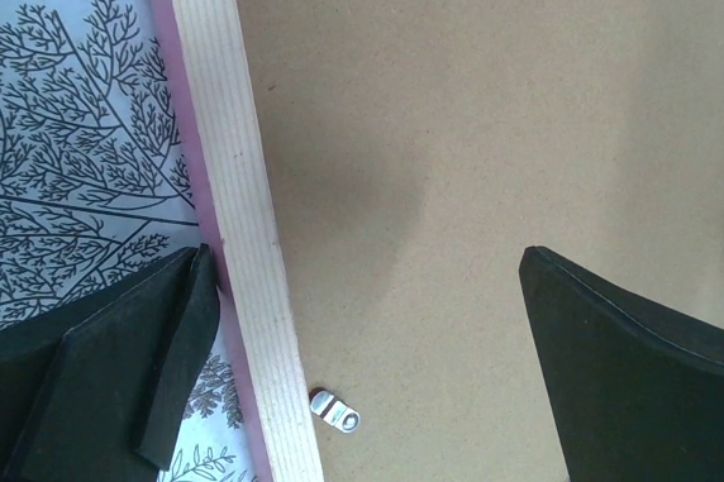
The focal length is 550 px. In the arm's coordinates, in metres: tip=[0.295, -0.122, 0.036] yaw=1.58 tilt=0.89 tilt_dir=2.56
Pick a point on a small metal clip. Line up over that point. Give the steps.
Small metal clip: at (332, 409)
Going straight down, the gripper lands at: (318, 231)
Offset right in the image ≈ 0.003 m
Offset up in the image ≈ -0.062 m
Image right, in the arm's axes = (cos(yaw), sin(yaw)) = (cos(1.58), sin(1.58)) = (-0.009, 1.000)
Image up, in the arm's axes = (-sin(yaw), cos(yaw)) = (-1.000, -0.009)
Move = offset right * image right + offset up * image up = 0.003 * (-0.009, 1.000) + (-0.062) * (-1.000, -0.009) = (0.062, 0.004) m
Target = tip + move = (0.295, -0.122) + (0.062, 0.004) = (0.357, -0.118) m
Distance to move = sqrt(0.062^2 + 0.004^2) = 0.062 m
Already lined up (within 0.02 m)? 0.062 >= 0.02, so no
